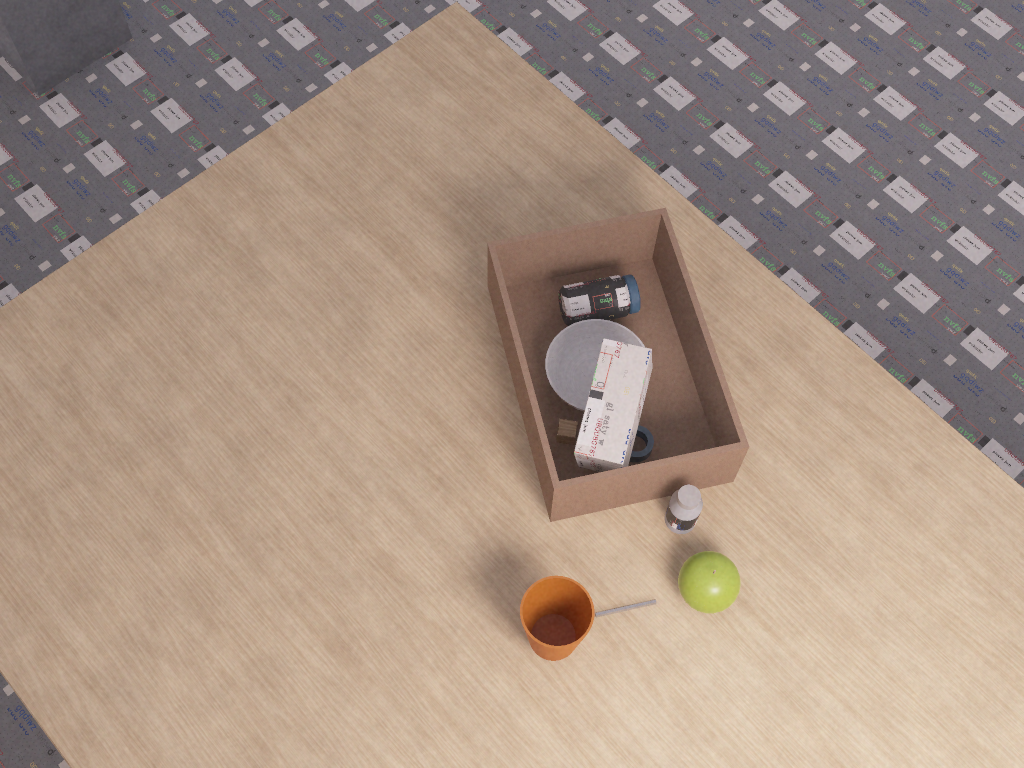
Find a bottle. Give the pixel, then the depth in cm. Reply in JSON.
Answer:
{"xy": [684, 509], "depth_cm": 162.3}

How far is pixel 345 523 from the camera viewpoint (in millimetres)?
1686

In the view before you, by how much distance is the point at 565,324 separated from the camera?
5.986ft

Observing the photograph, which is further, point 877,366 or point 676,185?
point 676,185

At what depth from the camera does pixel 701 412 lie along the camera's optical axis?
1.764 meters

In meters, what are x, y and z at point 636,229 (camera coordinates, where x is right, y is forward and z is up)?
(0.178, 1.794, 0.221)

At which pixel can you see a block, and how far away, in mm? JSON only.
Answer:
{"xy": [566, 431], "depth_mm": 1721}

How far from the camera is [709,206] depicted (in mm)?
2809

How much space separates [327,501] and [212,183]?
564mm

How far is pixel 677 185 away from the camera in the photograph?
2.833m

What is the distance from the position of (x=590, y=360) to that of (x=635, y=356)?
0.178 metres

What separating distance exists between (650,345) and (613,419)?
24.0cm

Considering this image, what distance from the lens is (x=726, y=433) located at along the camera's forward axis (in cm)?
167.4

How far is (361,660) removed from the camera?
1.604 m

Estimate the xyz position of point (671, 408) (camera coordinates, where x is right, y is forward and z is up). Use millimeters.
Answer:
(225, 1766, -35)

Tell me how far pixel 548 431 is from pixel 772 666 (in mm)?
434

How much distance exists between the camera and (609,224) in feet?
5.792

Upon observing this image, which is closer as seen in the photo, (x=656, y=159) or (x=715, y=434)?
(x=715, y=434)

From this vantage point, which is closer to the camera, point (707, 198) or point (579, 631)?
point (579, 631)
